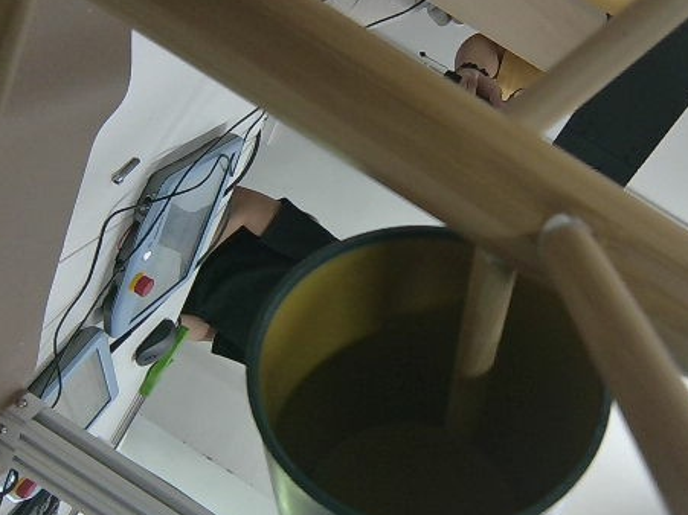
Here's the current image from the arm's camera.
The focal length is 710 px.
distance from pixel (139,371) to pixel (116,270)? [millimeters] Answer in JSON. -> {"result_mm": 563}
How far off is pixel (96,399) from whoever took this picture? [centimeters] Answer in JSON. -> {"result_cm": 118.5}
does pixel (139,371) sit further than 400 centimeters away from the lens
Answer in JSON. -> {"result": false}
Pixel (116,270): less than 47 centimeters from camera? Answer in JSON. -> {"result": false}
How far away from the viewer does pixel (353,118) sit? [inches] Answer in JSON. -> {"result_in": 5.0}
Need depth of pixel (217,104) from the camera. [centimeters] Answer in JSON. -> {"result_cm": 99.5}
